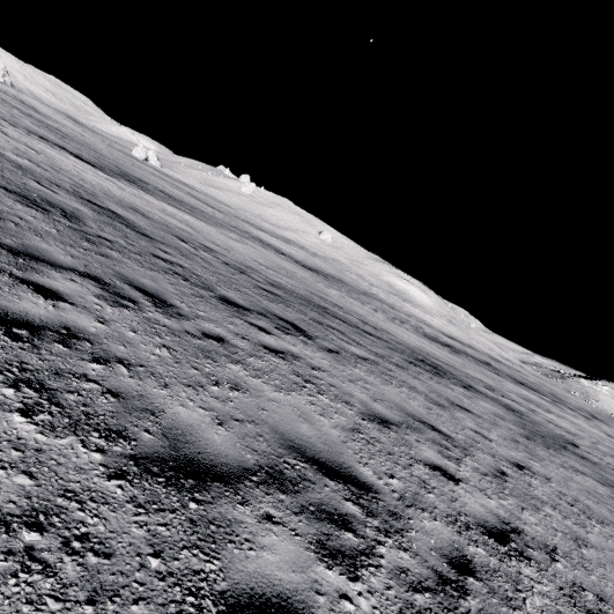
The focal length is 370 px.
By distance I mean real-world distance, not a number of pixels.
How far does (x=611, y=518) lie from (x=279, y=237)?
58216 millimetres

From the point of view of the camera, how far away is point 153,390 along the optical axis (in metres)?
3.48

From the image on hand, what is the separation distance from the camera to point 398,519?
12.2 feet

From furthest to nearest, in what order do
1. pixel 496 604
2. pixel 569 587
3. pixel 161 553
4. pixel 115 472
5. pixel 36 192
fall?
pixel 36 192 → pixel 569 587 → pixel 496 604 → pixel 115 472 → pixel 161 553

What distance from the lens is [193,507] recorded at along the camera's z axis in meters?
2.44

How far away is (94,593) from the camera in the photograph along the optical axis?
1.65m

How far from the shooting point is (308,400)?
5347 mm

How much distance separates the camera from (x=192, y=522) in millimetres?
2326

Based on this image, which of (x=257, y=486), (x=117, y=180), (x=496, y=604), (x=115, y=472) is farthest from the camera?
(x=117, y=180)

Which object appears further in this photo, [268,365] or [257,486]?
[268,365]

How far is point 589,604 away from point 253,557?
4.18m

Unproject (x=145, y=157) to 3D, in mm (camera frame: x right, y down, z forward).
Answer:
(-32133, -29408, 71505)

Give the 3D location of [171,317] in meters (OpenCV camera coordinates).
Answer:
(-2.10, 0.16, 5.58)

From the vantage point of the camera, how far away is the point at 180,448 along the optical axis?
2.93m

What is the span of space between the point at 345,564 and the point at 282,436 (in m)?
1.48

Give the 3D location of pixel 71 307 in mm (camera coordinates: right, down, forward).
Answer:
(-2759, 2, 4149)

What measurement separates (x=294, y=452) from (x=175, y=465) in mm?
1445

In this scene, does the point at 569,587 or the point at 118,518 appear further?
the point at 569,587

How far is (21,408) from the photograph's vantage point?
2.40 m

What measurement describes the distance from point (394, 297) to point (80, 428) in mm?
70334

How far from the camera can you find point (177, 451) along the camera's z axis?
2.87 m

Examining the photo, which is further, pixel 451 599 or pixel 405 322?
pixel 405 322

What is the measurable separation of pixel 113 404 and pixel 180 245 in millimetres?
9712
